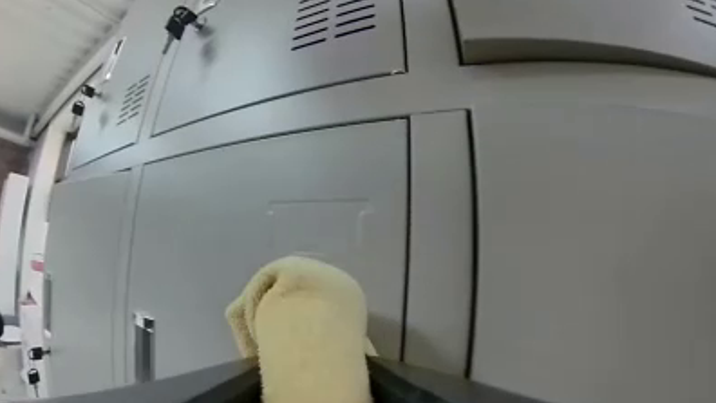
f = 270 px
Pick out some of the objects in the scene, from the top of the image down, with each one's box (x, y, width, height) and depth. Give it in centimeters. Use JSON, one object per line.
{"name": "gray metal locker", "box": [127, 119, 282, 259], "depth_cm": 19.7}
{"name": "gray metal locker", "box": [45, 172, 89, 224], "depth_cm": 30.0}

